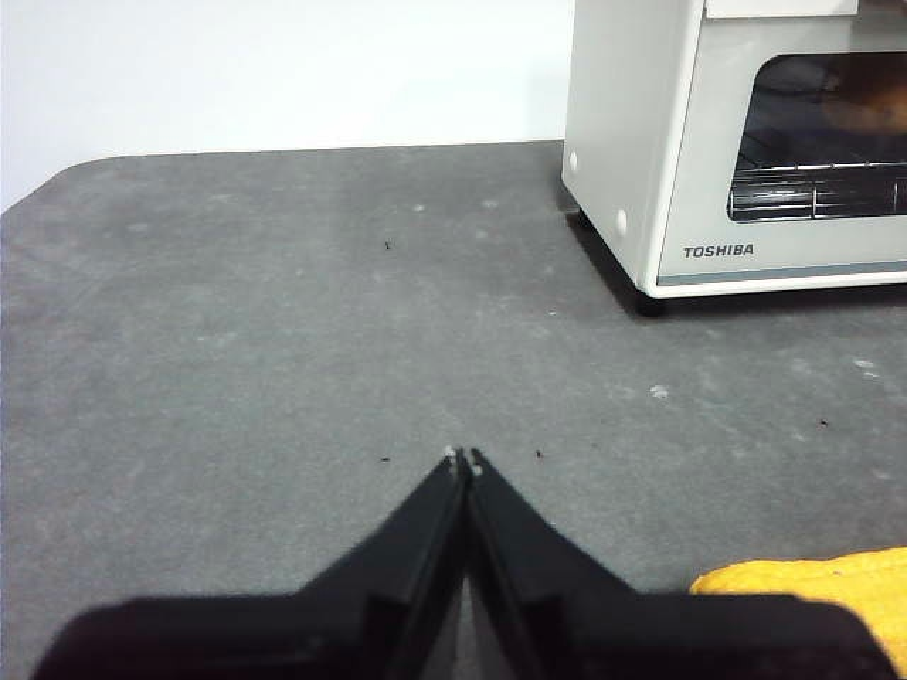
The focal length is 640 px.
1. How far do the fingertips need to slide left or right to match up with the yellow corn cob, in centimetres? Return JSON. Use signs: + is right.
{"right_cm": 12.7}
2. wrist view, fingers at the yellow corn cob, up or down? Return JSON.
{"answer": "down"}
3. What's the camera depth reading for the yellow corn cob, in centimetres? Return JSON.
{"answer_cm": 20.6}
